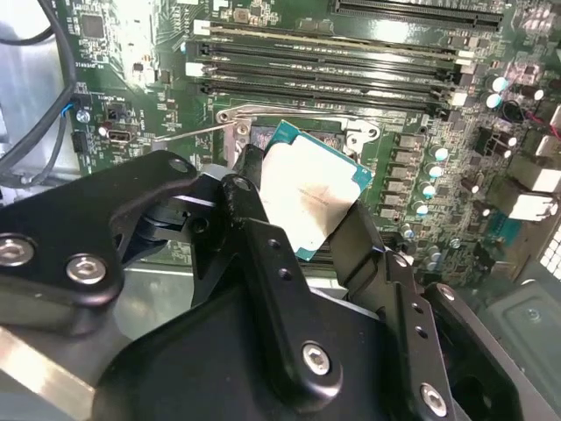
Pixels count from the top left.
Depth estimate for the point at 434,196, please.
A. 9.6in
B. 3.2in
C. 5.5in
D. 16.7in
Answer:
A
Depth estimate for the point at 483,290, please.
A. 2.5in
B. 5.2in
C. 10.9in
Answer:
C
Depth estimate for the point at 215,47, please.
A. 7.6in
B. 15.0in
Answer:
A
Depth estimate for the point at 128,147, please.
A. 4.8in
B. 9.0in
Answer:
B
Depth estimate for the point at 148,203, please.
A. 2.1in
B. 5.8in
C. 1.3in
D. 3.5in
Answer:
D
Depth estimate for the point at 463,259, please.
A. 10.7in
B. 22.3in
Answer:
A
